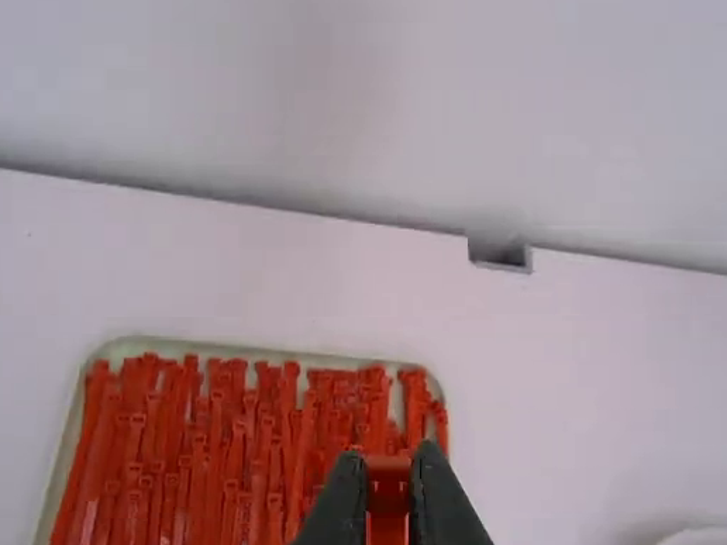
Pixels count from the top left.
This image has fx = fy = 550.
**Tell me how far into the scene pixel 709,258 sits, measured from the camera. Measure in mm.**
592 millimetres

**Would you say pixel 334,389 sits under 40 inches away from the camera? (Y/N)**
Y

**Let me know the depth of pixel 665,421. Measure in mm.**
476 millimetres

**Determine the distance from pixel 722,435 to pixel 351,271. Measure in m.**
0.37 metres

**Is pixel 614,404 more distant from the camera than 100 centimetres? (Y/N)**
N

